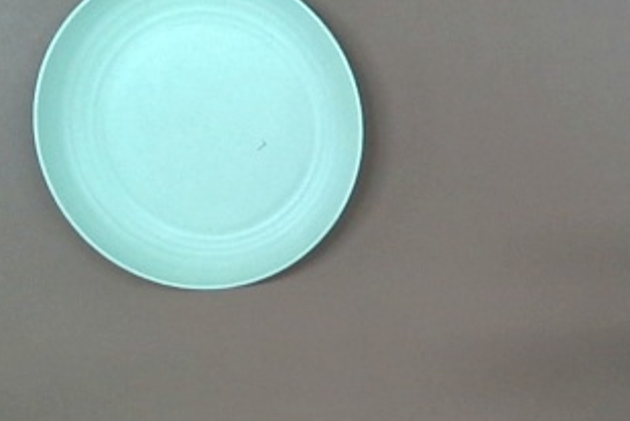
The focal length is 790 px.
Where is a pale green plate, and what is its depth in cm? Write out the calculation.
Pixel: (200, 127)
Endpoints: (35, 125), (362, 125)
Size in pixels = 362 - 35 = 327 px
Physical size ≈ 22.6 cm
Distance = focal length * physical size / size in pixels = 790 * 22.6 / 327 = 54.6 cm
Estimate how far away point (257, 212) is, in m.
0.579
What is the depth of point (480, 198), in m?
0.590
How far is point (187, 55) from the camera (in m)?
0.555
